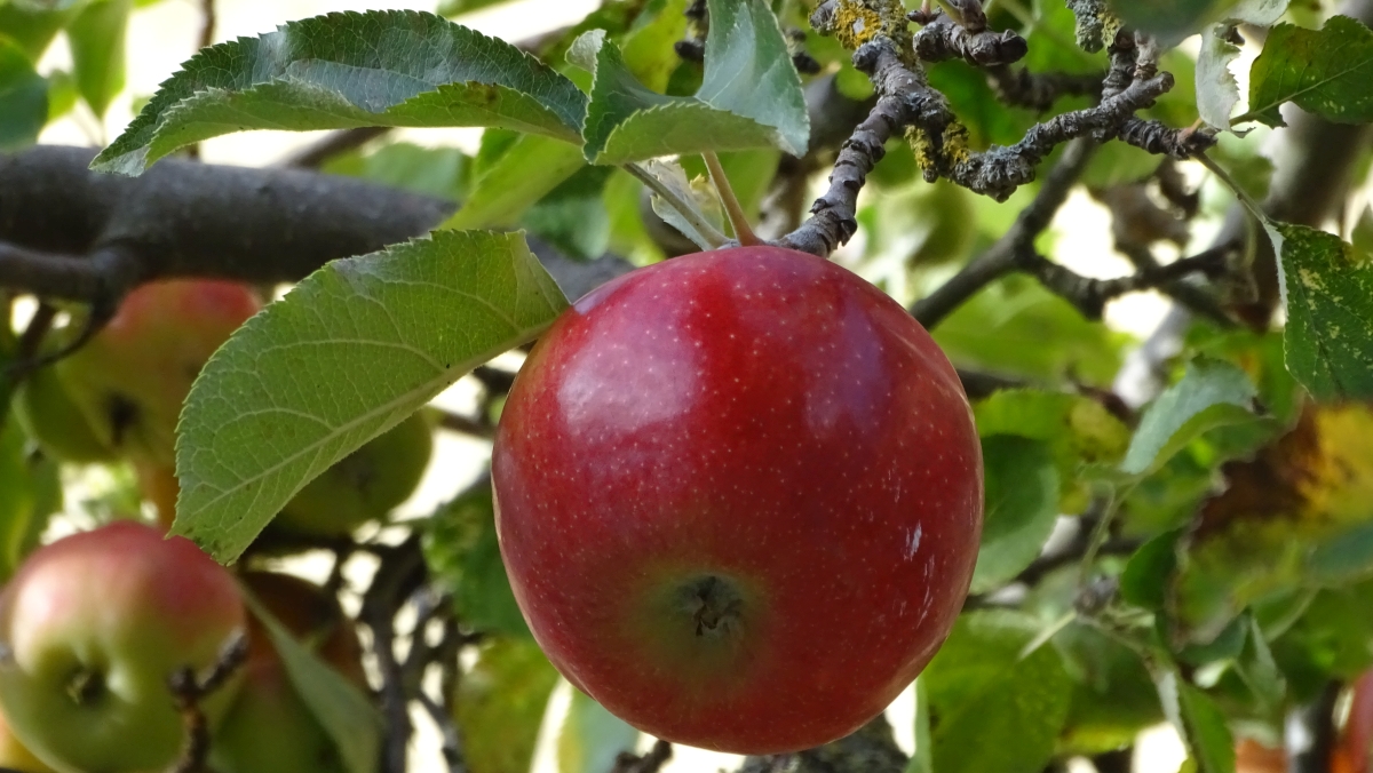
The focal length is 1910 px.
Distance (the sunlit leaf at <351, 86>, the apple on tree at <740, 499>): 92 mm
the apple on tree at <740, 499> width: 75 mm
the apple on tree at <740, 499> range from camera: 273 mm
camera range to the sunlit leaf at <351, 86>: 300 mm
